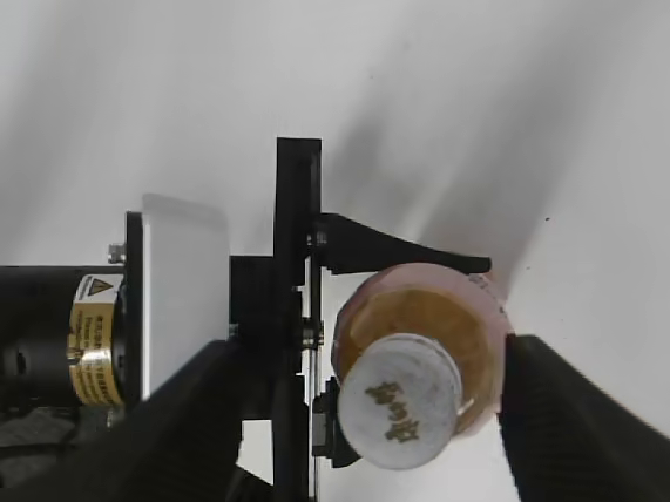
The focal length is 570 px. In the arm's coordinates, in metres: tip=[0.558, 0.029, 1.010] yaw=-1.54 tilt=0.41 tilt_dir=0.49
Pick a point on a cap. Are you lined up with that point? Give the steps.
Cap: at (399, 402)
Going straight down, the gripper lands at: (372, 380)
Gap right in the picture: about 0.007 m
Gap up in the picture: about -0.002 m
Picture right, in the arm's axes = (cos(yaw), sin(yaw)) = (cos(-1.54), sin(-1.54)) = (0.031, -1.000)
Picture up, in the arm's axes = (-sin(yaw), cos(yaw)) = (1.000, 0.031)
Move = gap right * picture right + gap up * picture up = 0.007 * (0.031, -1.000) + (-0.002) * (1.000, 0.031) = (-0.002, -0.007) m
New position = tip + move = (0.558, 0.029) + (-0.002, -0.007) = (0.556, 0.022) m
Length of the move = sqrt((-0.002)^2 + (-0.007)^2) = 0.007 m
Lined up (within 0.02 m)? 0.007 < 0.02, so yes
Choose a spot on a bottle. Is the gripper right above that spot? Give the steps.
Bottle: at (421, 318)
Going straight down, the gripper lands at: (372, 380)
Gap right in the picture: about 0.008 m
Gap up in the picture: about 0.009 m
Picture right, in the arm's axes = (cos(yaw), sin(yaw)) = (cos(-1.54), sin(-1.54)) = (0.031, -1.000)
Picture up, in the arm's axes = (-sin(yaw), cos(yaw)) = (1.000, 0.031)
Move = gap right * picture right + gap up * picture up = 0.008 * (0.031, -1.000) + 0.009 * (1.000, 0.031) = (0.009, -0.008) m
New position = tip + move = (0.558, 0.029) + (0.009, -0.008) = (0.567, 0.021) m
Length of the move = sqrt(0.009^2 + (-0.008)^2) = 0.012 m
Lined up (within 0.02 m)? 0.012 < 0.02, so yes
